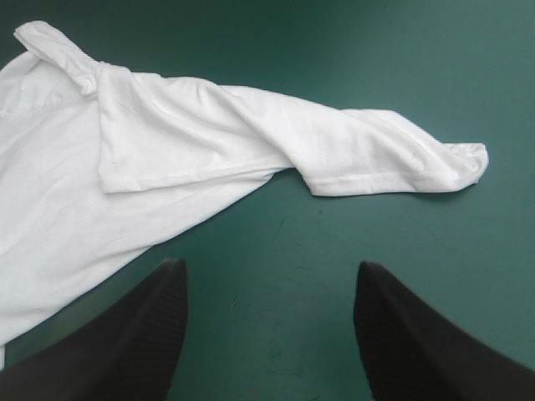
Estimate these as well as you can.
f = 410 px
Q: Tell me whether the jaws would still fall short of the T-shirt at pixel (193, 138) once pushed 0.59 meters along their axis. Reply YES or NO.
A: NO
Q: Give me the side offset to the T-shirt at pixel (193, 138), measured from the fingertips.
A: 7.7 centimeters to the left
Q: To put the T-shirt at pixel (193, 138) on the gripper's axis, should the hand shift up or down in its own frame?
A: down
